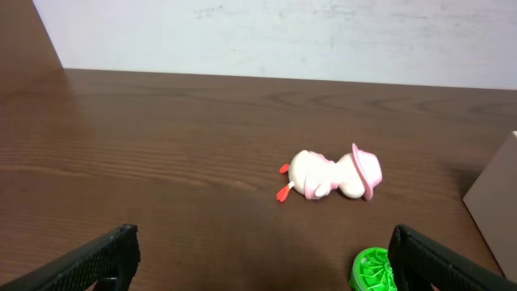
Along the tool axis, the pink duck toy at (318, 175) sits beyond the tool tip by 18.3cm.
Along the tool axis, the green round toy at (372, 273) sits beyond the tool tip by 7.9cm.
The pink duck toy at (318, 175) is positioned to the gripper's right.
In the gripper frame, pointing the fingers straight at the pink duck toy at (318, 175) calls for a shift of 6.6cm right and 8.9cm down.
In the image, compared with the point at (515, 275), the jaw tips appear higher.
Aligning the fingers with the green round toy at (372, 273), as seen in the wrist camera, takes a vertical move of 12.1cm down.
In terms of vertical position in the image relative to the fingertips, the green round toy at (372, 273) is further down.
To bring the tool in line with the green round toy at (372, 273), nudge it right.
